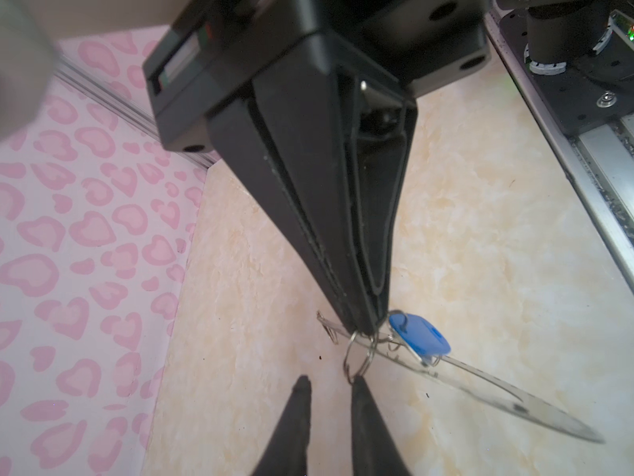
depth of the spot at (206, 348) (meters):
0.502
the spot at (294, 443) camera depth (meters):
0.065
measured depth of the spot at (67, 220) (meters):
0.547
the spot at (112, 208) distance to camera (meters):
0.615
farther from lens, the spot at (257, 47) or the spot at (548, 397):
spot at (548, 397)
the spot at (180, 461) depth value (meters):
0.437
